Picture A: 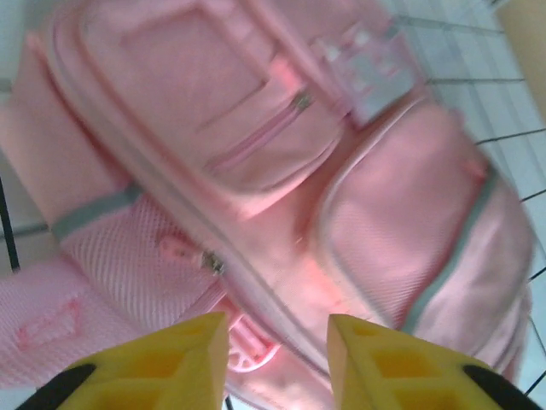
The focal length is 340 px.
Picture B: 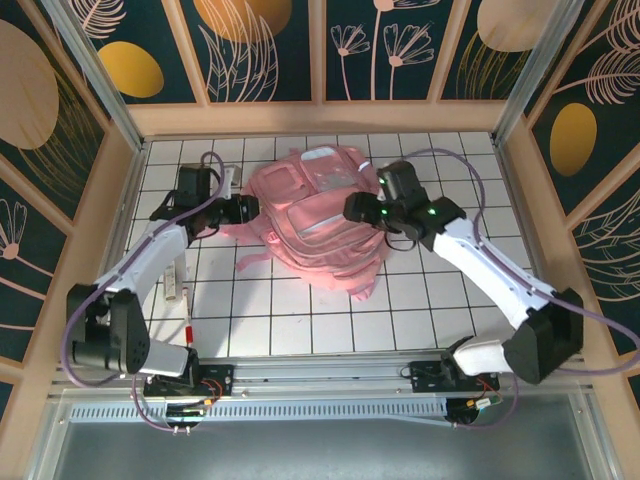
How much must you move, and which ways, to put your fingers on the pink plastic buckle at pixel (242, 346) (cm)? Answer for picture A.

left 1.9, down 9.0, forward 7.3

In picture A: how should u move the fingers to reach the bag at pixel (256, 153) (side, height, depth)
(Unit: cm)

left 1.2, up 0.8, forward 13.7

